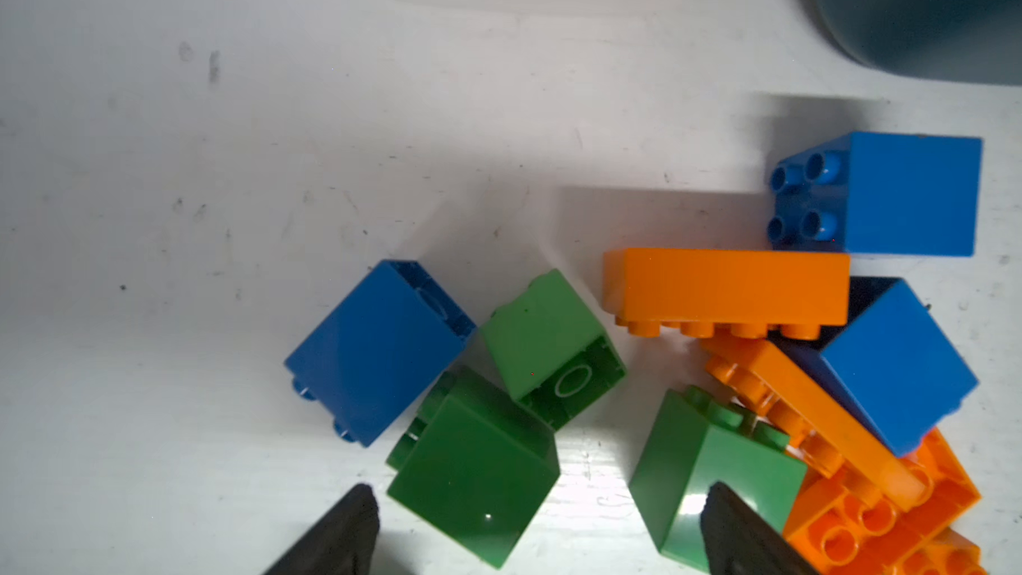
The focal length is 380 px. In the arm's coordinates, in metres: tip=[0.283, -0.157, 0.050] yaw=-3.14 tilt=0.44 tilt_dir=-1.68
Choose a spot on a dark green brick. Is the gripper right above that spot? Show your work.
Dark green brick: at (474, 468)
Where the gripper would land: (531, 479)
Error right in the image ≈ -0.016 m
Error up in the image ≈ 0.003 m
Image right, in the arm's axes = (cos(yaw), sin(yaw)) = (cos(-3.14), sin(-3.14)) = (-1.000, -0.002)
Image up, in the arm's axes = (-sin(yaw), cos(yaw)) = (0.002, -1.000)
Move = error right × image right + error up × image up = -0.016 × (-1.000, -0.002) + 0.003 × (0.002, -1.000) = (0.016, -0.003) m
New position = tip + move = (0.283, -0.157) + (0.016, -0.003) = (0.299, -0.160) m
Length of the move = √(0.016² + (-0.003)²) = 0.016 m
Lined up (within 0.02 m)? 0.016 < 0.02, so yes
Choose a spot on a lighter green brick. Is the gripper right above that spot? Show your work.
Lighter green brick: at (699, 451)
Where the gripper would land: (531, 479)
Error right in the image ≈ 0.047 m
Error up in the image ≈ 0.006 m
Image right, in the arm's axes = (cos(yaw), sin(yaw)) = (cos(-3.14), sin(-3.14)) = (-1.000, -0.002)
Image up, in the arm's axes = (-sin(yaw), cos(yaw)) = (0.002, -1.000)
Move = error right × image right + error up × image up = 0.047 × (-1.000, -0.002) + 0.006 × (0.002, -1.000) = (-0.047, -0.006) m
New position = tip + move = (0.283, -0.157) + (-0.047, -0.006) = (0.236, -0.163) m
Length of the move = √((-0.047)² + (-0.006)²) = 0.047 m
Lined up (within 0.02 m)? 0.047 ≥ 0.02, so no
